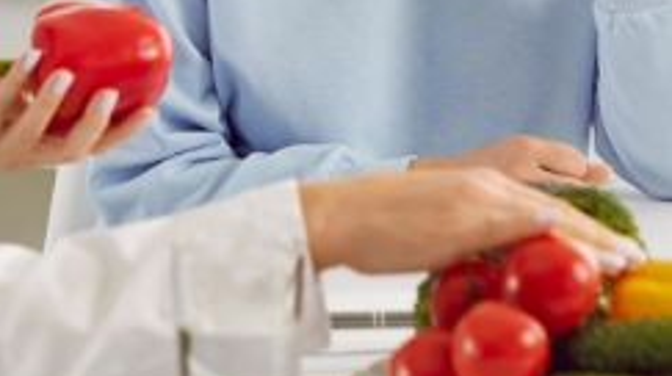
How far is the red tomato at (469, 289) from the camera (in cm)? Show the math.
Edges: (427, 313), (501, 261)
Physical size ≈ 4.7 cm
Size in the image = √((501 - 427)² + (313 - 261)²) = 90 px
Focal length ≈ 3740 px
Distance from the camera = focal length × physical size / size in the image = 3740 × 4.7 / 90 = 195.3 cm
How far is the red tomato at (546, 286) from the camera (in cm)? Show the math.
Edges: (510, 249), (593, 314)
Physical size ≈ 5.4 cm
Size in the image = √((593 - 510)² + (314 - 249)²) = 105 px
Distance from the camera = focal length × physical size / size in the image = 3740 × 5.4 / 105 = 192.3 cm
